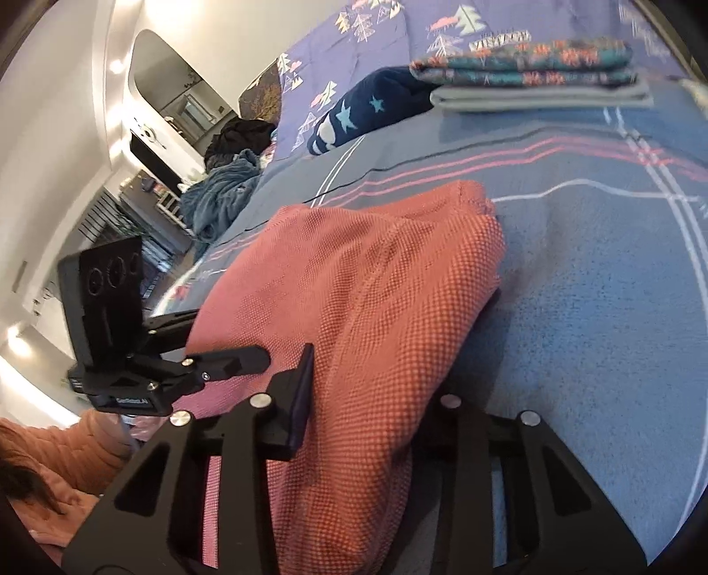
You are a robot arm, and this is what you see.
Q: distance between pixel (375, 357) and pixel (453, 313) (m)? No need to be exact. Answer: approximately 0.03 meters
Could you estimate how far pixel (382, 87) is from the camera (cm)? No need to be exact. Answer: approximately 30 centimeters
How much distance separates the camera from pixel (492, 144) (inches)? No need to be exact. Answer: approximately 7 inches
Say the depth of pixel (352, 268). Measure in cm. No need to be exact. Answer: approximately 14 centimeters
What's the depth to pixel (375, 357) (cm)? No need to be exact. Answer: approximately 9 centimeters
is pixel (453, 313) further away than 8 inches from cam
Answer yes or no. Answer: no
